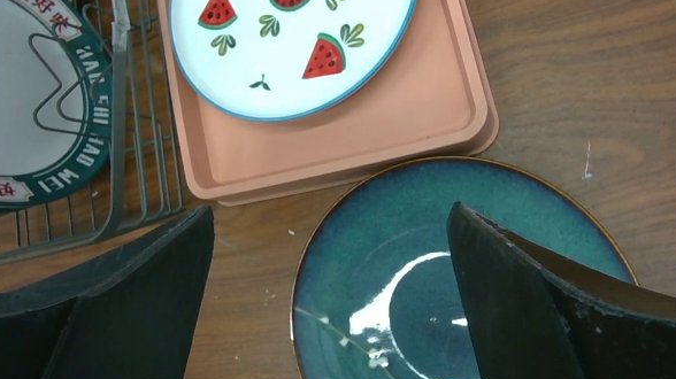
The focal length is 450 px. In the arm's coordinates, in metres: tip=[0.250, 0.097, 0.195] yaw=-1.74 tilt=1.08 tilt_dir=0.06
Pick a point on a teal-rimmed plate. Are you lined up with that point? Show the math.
Teal-rimmed plate: at (16, 162)
Going straight down, the gripper lands at: (427, 224)
Gap right in the picture ≈ -0.286 m
Gap up in the picture ≈ 0.045 m
Picture right, in the arm's axes = (cos(yaw), sin(yaw)) = (cos(-1.74), sin(-1.74)) = (-0.168, -0.986)
Picture up, in the arm's axes = (-sin(yaw), cos(yaw)) = (0.986, -0.168)
Move = gap right · picture right + gap up · picture up = -0.286 · (-0.168, -0.986) + 0.045 · (0.986, -0.168) = (0.092, 0.274) m
Goal = tip + move = (0.250, 0.097) + (0.092, 0.274) = (0.342, 0.371) m
Length of the move = √(0.092² + 0.274²) = 0.289 m
Lined up (within 0.02 m)? 0.289 ≥ 0.02, so no
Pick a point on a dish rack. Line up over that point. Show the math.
Dish rack: at (136, 191)
Going straight down, the gripper lands at: (427, 224)
Gap right in the picture ≈ -0.266 m
Gap up in the picture ≈ 0.032 m
Picture right, in the arm's axes = (cos(yaw), sin(yaw)) = (cos(-1.74), sin(-1.74)) = (-0.168, -0.986)
Picture up, in the arm's axes = (-sin(yaw), cos(yaw)) = (0.986, -0.168)
Move = gap right · picture right + gap up · picture up = -0.266 · (-0.168, -0.986) + 0.032 · (0.986, -0.168) = (0.076, 0.257) m
Goal = tip + move = (0.250, 0.097) + (0.076, 0.257) = (0.326, 0.354) m
Length of the move = √(0.076² + 0.257²) = 0.268 m
Lined up already (within 0.02 m)? 0.268 ≥ 0.02, so no
